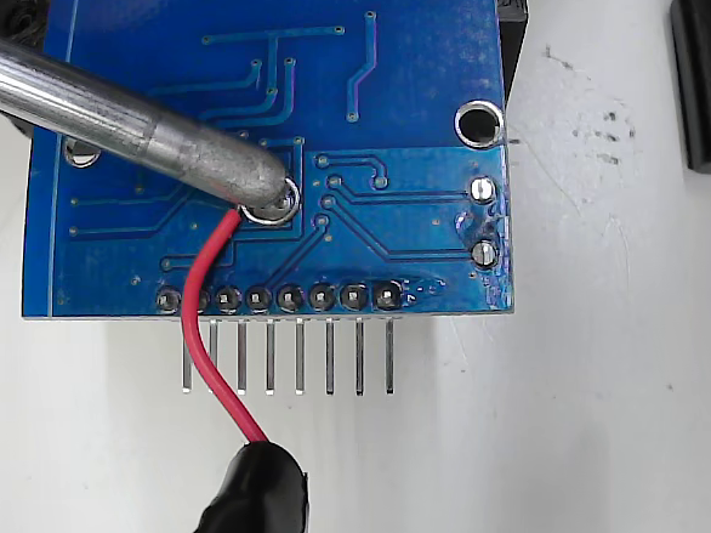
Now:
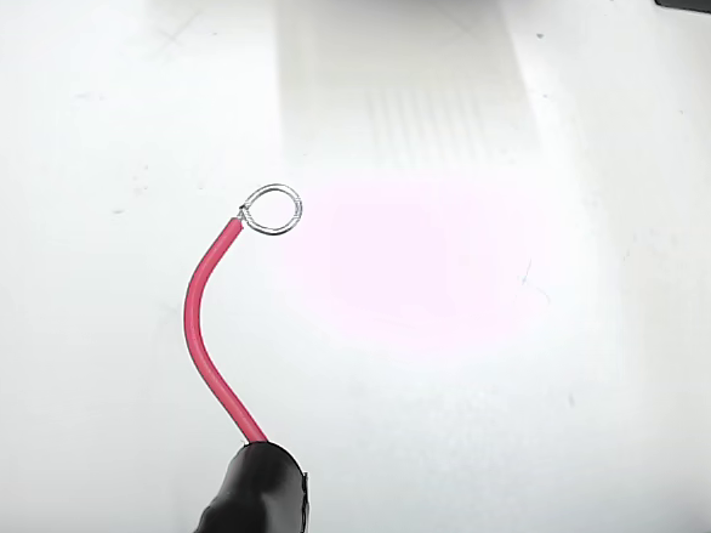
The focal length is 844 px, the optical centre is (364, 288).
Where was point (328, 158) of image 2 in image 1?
[161, 463]
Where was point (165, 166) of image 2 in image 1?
out of view
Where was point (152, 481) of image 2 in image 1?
out of view
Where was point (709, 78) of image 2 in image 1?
out of view
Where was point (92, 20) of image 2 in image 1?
out of view
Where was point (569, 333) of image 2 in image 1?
out of view
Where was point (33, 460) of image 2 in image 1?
out of view
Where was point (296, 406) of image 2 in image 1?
out of view
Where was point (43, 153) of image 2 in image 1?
out of view
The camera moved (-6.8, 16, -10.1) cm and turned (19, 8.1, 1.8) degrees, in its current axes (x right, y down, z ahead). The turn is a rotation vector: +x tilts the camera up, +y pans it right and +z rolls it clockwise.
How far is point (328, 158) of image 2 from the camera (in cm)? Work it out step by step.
In image 1: (161, 463)
Lens distortion: too large to triangulate
Estimated depth: about 28.1 cm
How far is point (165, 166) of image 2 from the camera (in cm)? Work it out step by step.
In image 1: out of view, so can't triangulate
Estimated depth: about 27.8 cm
